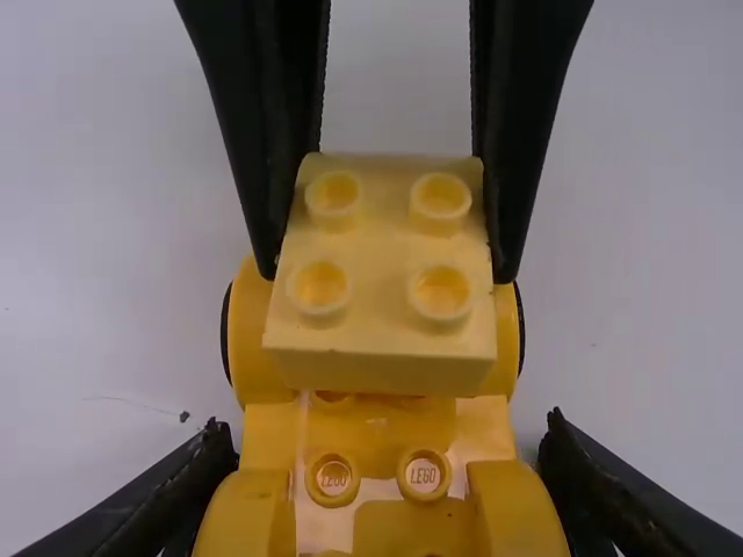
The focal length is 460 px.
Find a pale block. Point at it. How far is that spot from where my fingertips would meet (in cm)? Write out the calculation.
Where the fingertips would meet: at (383, 447), depth ~ 9.5 cm
Pale block: at (380, 267), depth ~ 7.3 cm
Ahead = object depth - fingertip depth = 7.3 - 9.5 = -2.2 cm
Right of the fingertips ~ -0.1 cm
Down from the fingertips ~ -3.7 cm
Total distance = sqrt(ahead**2 + right**2 + down**2) = sqrt((-2.2)**2 + (-0.1)**2 + (-3.7)**2) = 4.3 cm
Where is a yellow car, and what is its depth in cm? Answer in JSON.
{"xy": [382, 435], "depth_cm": 8.6}
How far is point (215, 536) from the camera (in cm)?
6.6
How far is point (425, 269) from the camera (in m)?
0.068
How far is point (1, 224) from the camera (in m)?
0.138
